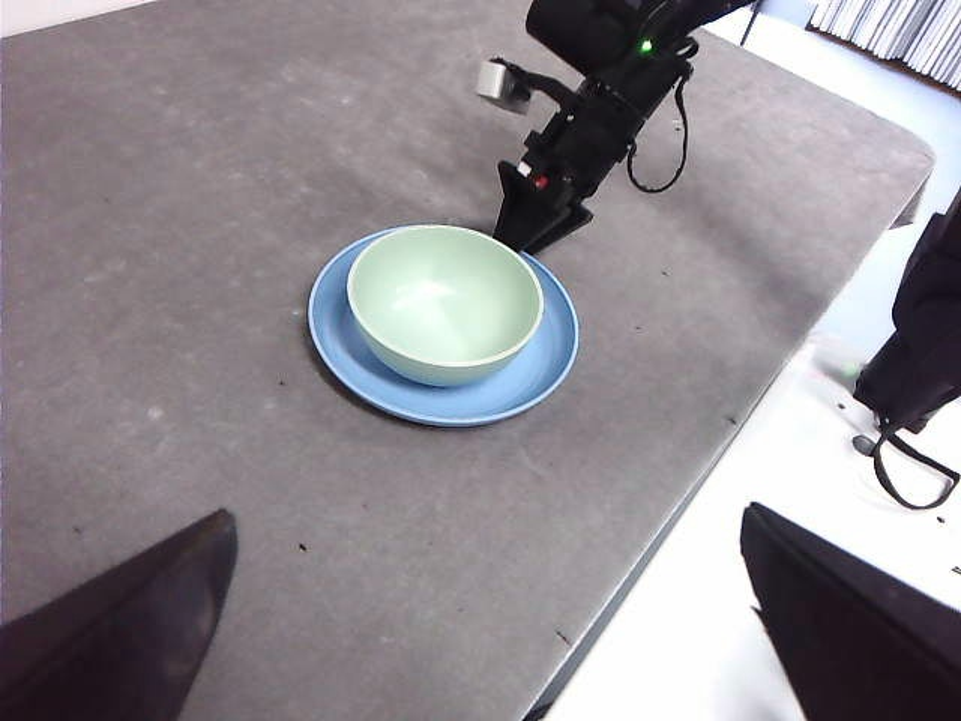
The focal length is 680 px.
From the jaws, how far left or right is the bowl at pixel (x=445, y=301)?
Answer: Left: 3.8 cm.
How far is the blue plate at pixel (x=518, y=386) laterally from where the fingertips are?
Answer: Right: 1.8 cm.
how far forward along the approach axis is the blue plate relative to the finger tips
Answer: 34.8 cm.
